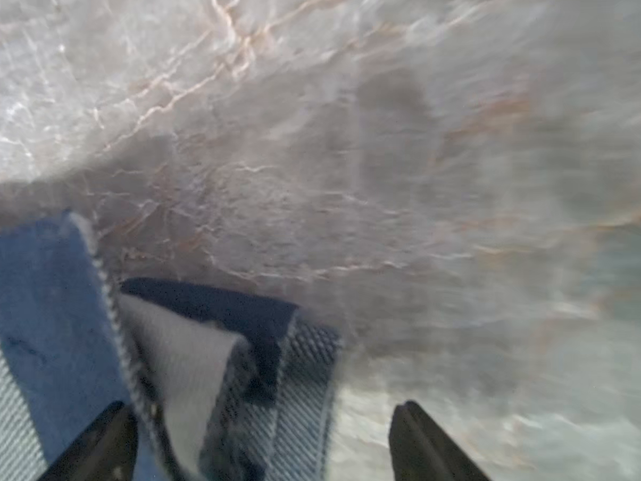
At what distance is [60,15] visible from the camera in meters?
0.09

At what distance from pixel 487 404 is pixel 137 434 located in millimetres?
103

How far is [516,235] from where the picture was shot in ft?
0.36

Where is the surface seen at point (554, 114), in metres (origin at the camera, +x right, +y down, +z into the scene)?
(0.058, -0.030, 0.102)

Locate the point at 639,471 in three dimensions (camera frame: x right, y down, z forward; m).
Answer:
(0.092, 0.063, 0.128)

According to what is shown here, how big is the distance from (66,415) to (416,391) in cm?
10.7

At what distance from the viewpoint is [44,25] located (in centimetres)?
9.1

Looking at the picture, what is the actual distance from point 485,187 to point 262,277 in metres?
0.07

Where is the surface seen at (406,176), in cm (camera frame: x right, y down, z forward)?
(2.3, -1.7, 10.5)

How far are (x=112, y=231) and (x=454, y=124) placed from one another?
0.10 m

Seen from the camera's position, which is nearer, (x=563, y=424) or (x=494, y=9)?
(x=494, y=9)

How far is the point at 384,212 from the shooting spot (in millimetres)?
107

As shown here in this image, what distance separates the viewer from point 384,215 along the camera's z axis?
0.11m

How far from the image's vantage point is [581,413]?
4.85 inches

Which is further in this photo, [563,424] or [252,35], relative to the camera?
[563,424]

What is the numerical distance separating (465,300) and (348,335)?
35mm

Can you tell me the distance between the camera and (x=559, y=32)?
0.321 feet

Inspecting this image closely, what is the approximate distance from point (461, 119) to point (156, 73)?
0.280 feet

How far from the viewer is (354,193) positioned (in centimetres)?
10.6

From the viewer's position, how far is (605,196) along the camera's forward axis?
10.8 cm
